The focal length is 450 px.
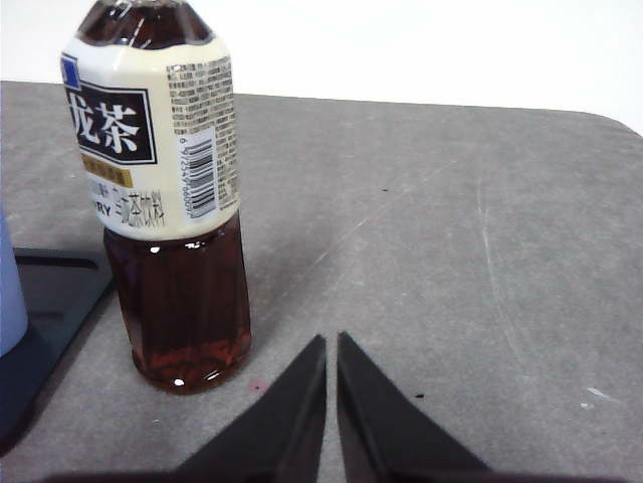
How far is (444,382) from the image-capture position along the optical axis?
0.26m

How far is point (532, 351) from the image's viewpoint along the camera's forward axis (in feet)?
0.93

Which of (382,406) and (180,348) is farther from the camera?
(180,348)

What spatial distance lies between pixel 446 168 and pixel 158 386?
0.37 meters

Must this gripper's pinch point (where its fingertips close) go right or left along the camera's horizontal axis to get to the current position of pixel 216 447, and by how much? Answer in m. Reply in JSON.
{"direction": "left", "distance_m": 0.019}

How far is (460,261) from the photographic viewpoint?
35.6cm

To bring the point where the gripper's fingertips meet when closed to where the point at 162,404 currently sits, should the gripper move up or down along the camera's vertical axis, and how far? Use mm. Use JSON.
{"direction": "down", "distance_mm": 55}

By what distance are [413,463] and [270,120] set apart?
567mm

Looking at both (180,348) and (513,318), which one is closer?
(180,348)

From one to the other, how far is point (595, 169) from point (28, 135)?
0.64 m

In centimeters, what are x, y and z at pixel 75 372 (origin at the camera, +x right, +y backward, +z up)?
(-13.8, -24.8, -7.3)

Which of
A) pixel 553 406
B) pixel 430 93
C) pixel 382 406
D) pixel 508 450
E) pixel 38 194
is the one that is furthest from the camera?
pixel 430 93

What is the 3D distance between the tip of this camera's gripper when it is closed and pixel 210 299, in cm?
11.0

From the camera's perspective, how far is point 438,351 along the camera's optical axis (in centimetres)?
27.7

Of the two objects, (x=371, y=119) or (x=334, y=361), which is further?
(x=371, y=119)

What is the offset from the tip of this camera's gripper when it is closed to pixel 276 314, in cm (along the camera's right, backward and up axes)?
(-3.5, -17.2, -1.9)

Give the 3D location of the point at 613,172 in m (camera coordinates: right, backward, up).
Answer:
(0.324, -0.519, 0.077)

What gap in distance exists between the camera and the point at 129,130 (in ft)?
0.53

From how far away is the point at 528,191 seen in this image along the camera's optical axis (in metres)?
0.46

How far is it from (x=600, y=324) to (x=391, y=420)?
0.939 feet

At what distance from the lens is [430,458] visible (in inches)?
2.69

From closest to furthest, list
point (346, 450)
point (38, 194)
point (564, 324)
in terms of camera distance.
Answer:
1. point (346, 450)
2. point (564, 324)
3. point (38, 194)

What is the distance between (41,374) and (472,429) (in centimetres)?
22.5

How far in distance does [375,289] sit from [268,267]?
0.264 ft

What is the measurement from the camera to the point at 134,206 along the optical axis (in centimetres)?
17.7

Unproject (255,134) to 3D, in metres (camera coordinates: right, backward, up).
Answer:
(-0.090, -0.550, 0.128)

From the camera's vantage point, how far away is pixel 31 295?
0.954 feet
